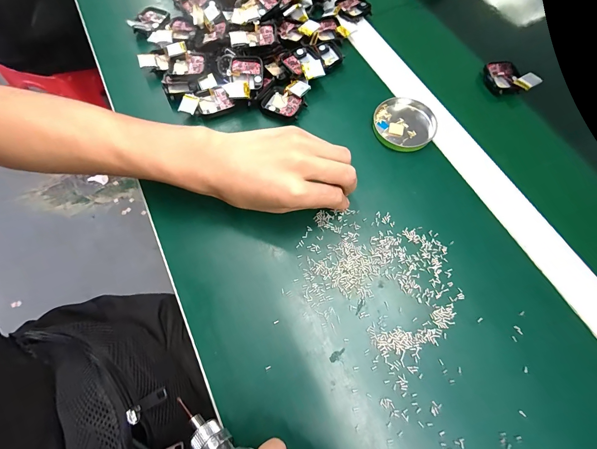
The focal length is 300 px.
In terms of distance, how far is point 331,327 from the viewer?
247 mm

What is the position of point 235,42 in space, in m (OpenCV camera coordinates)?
(-0.071, -0.203, 0.331)

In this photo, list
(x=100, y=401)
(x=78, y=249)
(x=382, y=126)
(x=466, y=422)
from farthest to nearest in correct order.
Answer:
(x=78, y=249) → (x=382, y=126) → (x=100, y=401) → (x=466, y=422)

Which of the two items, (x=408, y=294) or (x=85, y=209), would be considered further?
(x=85, y=209)

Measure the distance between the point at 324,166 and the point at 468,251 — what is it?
16.0cm

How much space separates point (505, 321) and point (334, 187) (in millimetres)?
181

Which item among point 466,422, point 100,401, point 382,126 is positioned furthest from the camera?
point 382,126

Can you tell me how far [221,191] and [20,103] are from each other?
6.70 inches

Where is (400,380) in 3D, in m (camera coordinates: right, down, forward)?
(0.080, 0.122, 0.232)

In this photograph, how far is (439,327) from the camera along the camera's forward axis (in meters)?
0.246

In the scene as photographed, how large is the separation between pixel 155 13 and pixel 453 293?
0.478m

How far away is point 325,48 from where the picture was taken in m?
0.358

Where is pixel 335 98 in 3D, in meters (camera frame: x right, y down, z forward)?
(0.043, -0.145, 0.341)

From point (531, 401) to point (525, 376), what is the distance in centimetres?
1.7

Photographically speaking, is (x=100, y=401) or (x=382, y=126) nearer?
(x=100, y=401)

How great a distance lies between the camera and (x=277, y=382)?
0.232 metres

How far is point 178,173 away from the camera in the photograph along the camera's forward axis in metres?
0.241

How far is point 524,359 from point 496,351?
0.022 metres

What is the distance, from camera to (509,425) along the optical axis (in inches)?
8.69

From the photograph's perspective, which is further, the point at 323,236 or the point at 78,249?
the point at 78,249

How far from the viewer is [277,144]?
0.750 feet

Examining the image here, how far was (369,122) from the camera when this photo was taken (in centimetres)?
32.7

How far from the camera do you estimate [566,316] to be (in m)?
0.249
